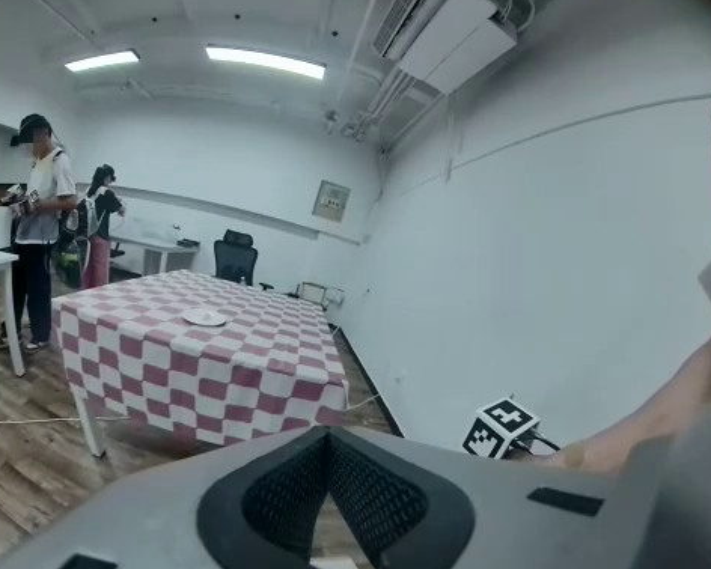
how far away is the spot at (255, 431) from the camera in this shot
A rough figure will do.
Roughly 0.6 m.
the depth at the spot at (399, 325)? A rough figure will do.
Roughly 2.0 m.
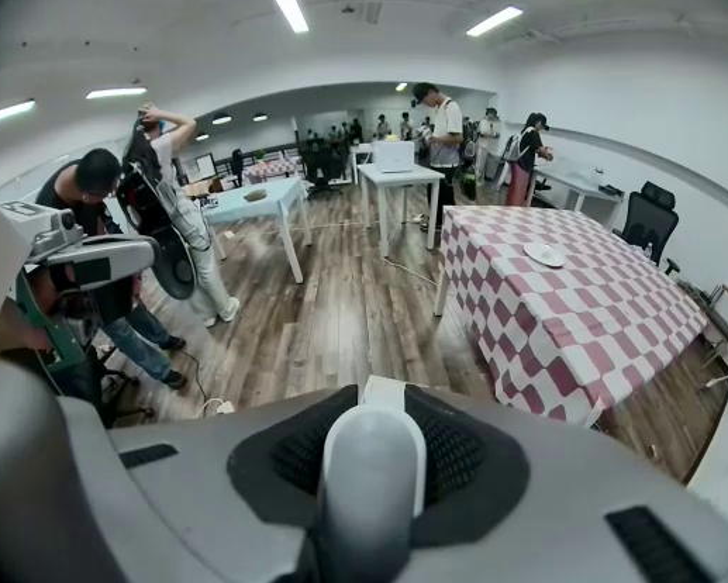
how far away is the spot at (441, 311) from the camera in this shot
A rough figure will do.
Roughly 1.4 m.
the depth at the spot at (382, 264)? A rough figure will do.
Roughly 2.0 m.
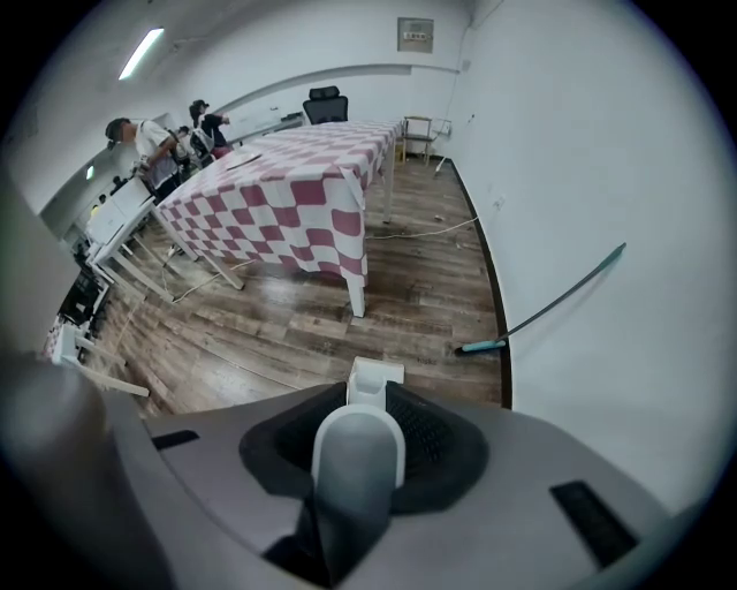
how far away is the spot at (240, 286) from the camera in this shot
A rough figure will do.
Roughly 1.1 m.
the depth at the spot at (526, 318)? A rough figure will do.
Roughly 0.7 m.
